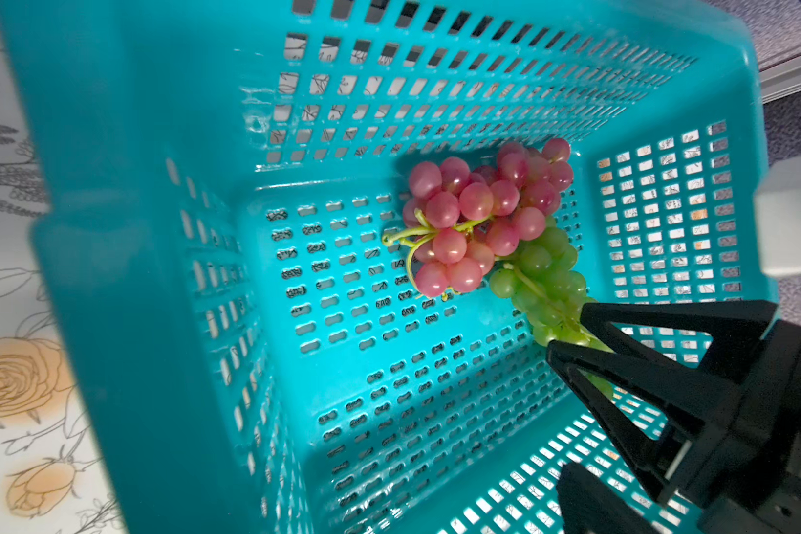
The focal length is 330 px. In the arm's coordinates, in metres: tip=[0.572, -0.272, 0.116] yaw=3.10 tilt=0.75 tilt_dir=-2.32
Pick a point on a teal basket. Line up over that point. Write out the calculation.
Teal basket: pixel (338, 431)
Spot straight below the gripper: (307, 410)
Error right in the picture ≈ 0.018 m
Error up in the picture ≈ -0.013 m
Picture right, in the arm's axes = (cos(yaw), sin(yaw)) = (cos(3.10), sin(3.10)) = (-0.999, 0.042)
Picture up, in the arm's axes = (-sin(yaw), cos(yaw)) = (-0.042, -0.999)
Move = error right × picture right + error up × picture up = 0.018 × (-0.999, 0.042) + (-0.013) × (-0.042, -0.999) = (-0.017, 0.014) m
Target = tip + move = (0.572, -0.272) + (-0.017, 0.014) = (0.555, -0.258) m
Length of the move = √((-0.017)² + 0.014²) = 0.022 m
Lined up before the move (within 0.02 m)? 0.022 ≥ 0.02, so no
